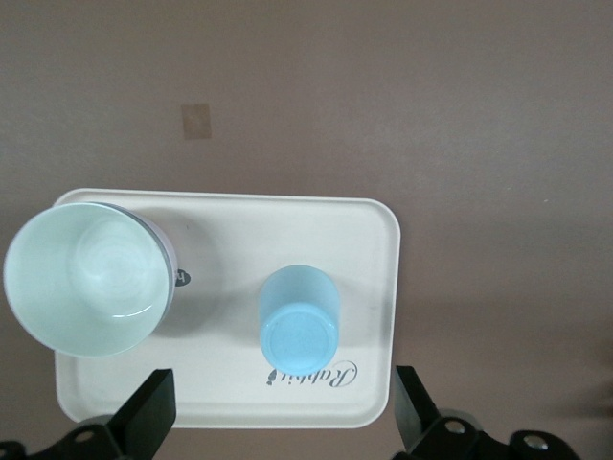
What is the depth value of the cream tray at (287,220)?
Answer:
Around 13.1 inches.
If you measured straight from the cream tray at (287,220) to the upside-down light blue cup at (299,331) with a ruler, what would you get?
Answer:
Around 4.2 inches.
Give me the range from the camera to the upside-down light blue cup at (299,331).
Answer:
Around 10.4 inches.
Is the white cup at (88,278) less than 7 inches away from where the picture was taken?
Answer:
No.
